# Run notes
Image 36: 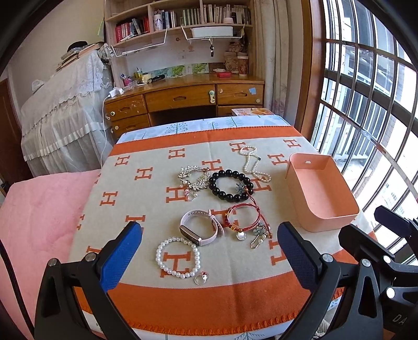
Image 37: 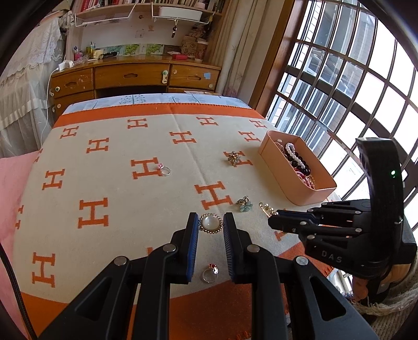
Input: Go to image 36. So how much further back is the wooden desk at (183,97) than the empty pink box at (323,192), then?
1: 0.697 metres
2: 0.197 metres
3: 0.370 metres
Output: 1
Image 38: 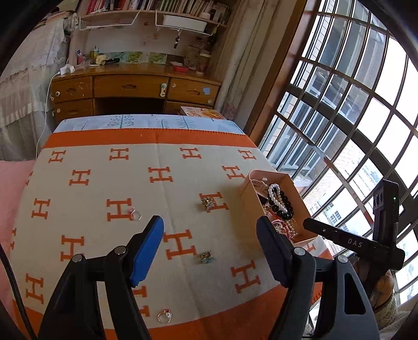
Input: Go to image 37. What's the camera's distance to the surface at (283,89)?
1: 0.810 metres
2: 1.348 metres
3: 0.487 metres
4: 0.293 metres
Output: 1
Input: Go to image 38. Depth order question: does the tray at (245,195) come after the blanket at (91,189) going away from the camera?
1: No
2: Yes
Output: 2
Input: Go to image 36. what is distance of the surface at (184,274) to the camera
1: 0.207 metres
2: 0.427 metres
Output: 1
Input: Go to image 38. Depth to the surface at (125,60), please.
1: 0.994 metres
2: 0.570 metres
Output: 1
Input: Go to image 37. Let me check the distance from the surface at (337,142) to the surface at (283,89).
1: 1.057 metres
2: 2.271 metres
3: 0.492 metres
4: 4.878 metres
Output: 3
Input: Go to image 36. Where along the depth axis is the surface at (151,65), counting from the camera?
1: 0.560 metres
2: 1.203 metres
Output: 2
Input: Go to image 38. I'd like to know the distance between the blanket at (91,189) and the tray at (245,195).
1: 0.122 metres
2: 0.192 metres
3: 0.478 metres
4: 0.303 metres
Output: 4
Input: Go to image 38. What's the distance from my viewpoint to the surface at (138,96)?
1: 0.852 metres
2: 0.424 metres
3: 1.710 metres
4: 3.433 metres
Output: 1
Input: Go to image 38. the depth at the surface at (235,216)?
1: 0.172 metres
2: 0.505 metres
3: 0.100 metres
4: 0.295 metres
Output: 4
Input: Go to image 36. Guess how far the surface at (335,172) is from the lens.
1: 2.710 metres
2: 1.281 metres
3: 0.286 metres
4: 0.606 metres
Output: 3
